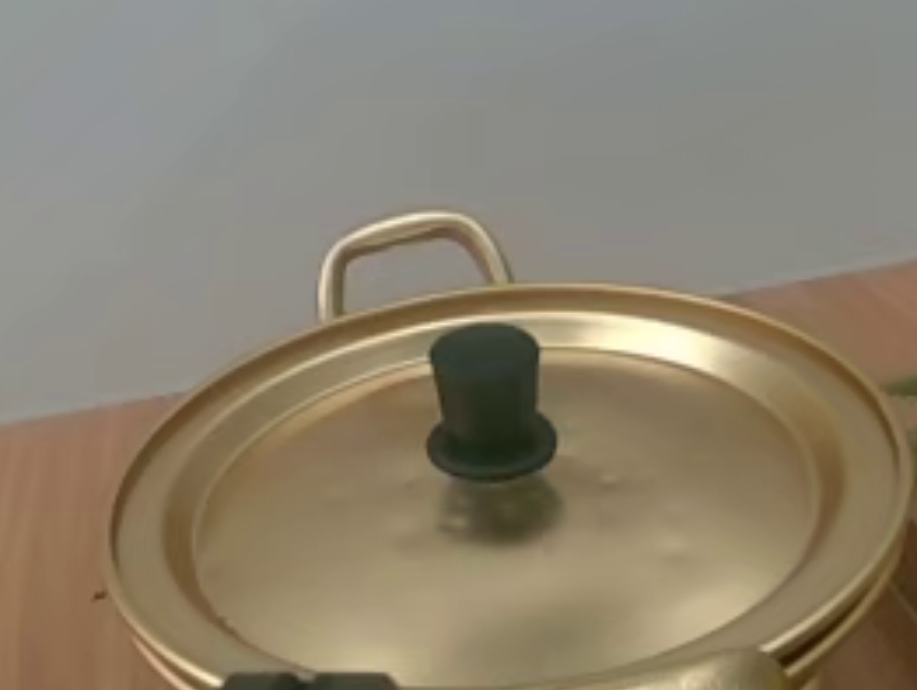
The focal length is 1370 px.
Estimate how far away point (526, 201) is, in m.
0.490
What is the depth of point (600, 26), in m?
0.463
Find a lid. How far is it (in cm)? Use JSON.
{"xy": [607, 481], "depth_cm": 28.4}
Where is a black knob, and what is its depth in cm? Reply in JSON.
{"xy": [488, 436], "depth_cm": 28.3}
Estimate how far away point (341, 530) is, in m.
0.283
